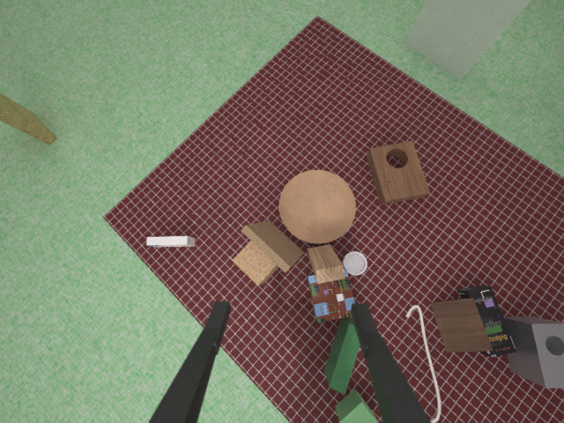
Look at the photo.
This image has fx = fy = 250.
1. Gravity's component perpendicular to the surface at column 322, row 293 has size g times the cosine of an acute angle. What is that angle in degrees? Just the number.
0
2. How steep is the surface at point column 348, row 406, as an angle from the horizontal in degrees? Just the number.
89
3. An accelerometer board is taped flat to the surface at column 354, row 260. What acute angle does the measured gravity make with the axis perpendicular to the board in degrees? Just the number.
1
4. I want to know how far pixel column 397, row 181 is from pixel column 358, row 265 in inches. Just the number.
8.1
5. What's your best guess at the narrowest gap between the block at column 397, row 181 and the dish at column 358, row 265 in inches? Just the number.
4.8
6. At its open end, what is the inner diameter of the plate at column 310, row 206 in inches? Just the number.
6.6
